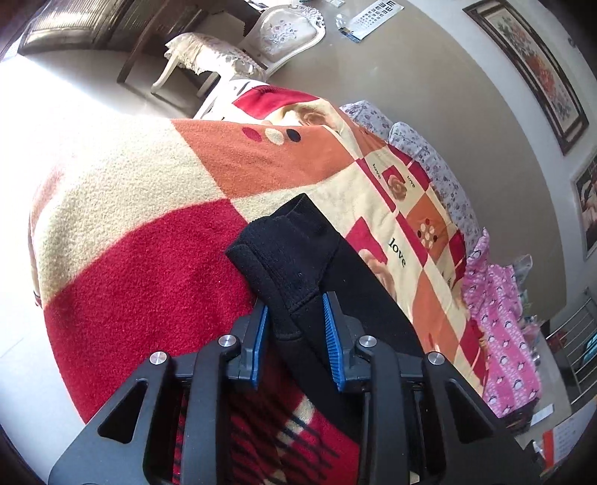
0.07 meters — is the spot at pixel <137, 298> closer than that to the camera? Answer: nope
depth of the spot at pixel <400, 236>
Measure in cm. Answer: approx. 41.8 centimeters
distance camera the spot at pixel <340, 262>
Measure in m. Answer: approx. 0.186 meters
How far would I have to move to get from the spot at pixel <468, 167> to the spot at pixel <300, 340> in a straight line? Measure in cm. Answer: approx. 154.7 centimeters
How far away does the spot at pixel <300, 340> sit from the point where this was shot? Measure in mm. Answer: approx. 106 millimeters
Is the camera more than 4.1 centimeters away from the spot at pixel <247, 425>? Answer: yep
